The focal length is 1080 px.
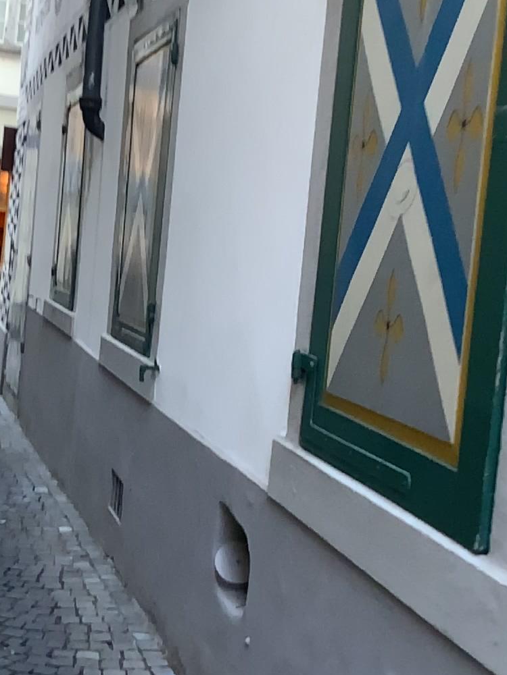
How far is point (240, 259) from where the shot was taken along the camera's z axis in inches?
137

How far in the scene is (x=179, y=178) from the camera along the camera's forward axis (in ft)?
13.9

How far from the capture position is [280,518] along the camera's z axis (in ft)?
9.59

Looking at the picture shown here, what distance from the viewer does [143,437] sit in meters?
4.48

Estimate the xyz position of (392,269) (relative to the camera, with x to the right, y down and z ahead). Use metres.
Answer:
(0.30, -0.15, 2.39)

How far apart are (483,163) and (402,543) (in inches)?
30.6

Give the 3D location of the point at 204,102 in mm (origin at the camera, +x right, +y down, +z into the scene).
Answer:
(-182, -885, 4011)

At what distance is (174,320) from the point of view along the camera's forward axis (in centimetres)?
417

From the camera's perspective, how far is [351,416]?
254 centimetres

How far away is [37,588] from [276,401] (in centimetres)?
184

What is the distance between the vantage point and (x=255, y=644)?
3.05m

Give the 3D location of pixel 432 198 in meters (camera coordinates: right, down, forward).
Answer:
(0.37, -0.29, 2.23)

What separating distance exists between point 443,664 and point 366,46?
4.63 feet

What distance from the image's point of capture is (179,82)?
4367 millimetres

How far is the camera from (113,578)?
4728 mm
